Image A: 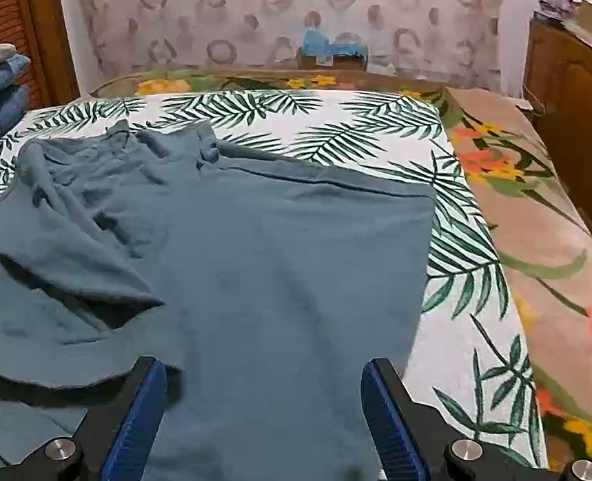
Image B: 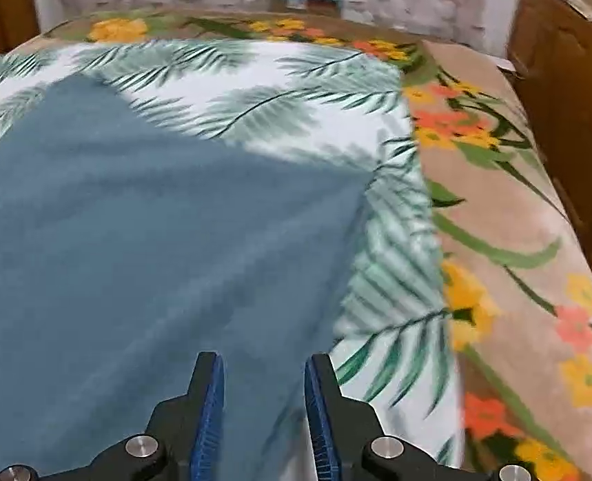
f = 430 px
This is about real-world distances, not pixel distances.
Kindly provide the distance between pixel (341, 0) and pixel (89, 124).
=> 179.8 cm or so.
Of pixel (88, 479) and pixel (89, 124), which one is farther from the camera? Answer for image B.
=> Pixel (89, 124).
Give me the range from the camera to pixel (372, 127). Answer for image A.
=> The camera is 39.6 cm from pixel (372, 127).
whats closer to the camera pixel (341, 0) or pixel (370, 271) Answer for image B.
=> Pixel (370, 271) is nearer.
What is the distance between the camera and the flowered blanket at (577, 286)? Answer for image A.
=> 59.7 cm or so.
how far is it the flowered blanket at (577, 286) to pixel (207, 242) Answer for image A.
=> Somewhere around 61.5 cm.
